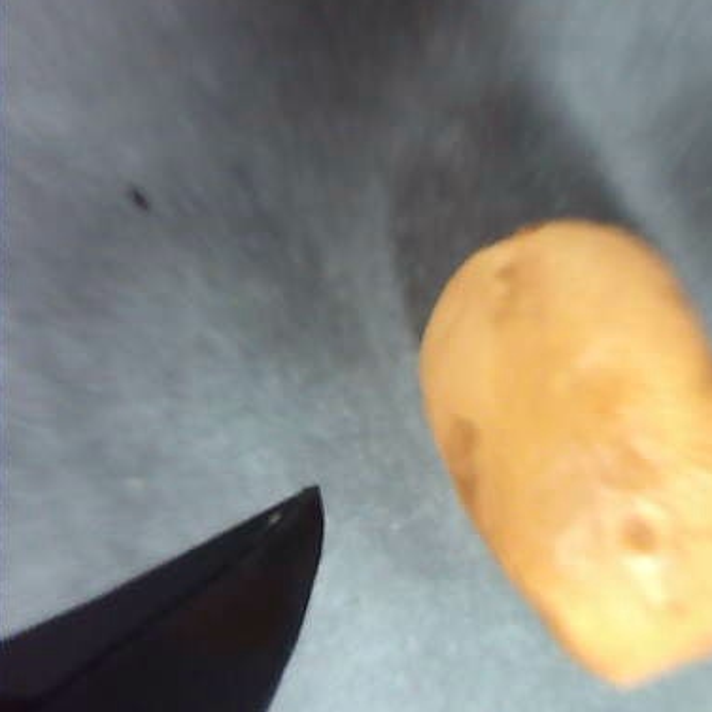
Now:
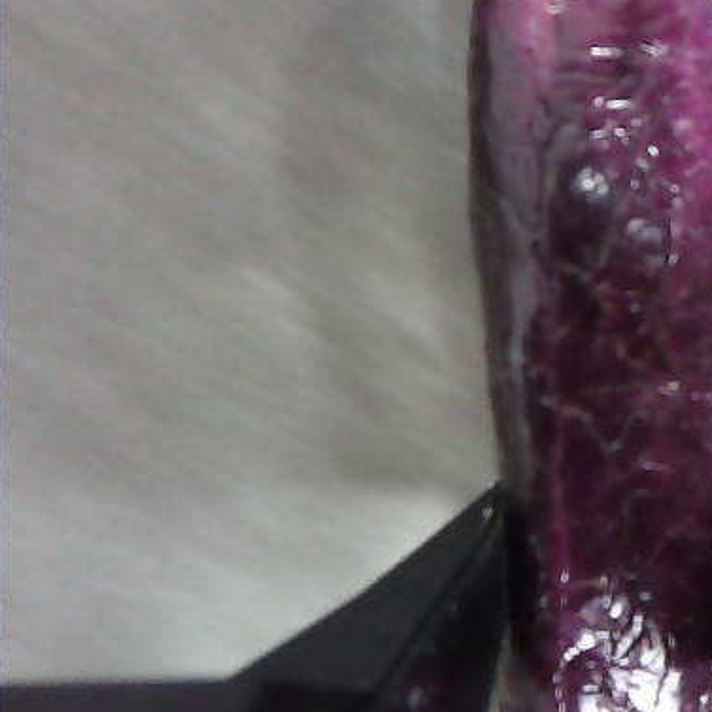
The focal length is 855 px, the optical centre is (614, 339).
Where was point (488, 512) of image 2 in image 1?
on the gripper
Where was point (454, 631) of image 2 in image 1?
on the gripper
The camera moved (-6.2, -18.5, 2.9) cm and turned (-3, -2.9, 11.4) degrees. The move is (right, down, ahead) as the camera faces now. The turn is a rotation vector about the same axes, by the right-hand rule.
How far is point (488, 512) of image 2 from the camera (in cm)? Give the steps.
Match in image 1: it moves with the camera, so can't triangulate
Depth by eye ≈ 11.7 cm
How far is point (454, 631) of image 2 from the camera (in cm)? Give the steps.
Match in image 1: it moves with the camera, so can't triangulate
Depth by eye ≈ 9.7 cm
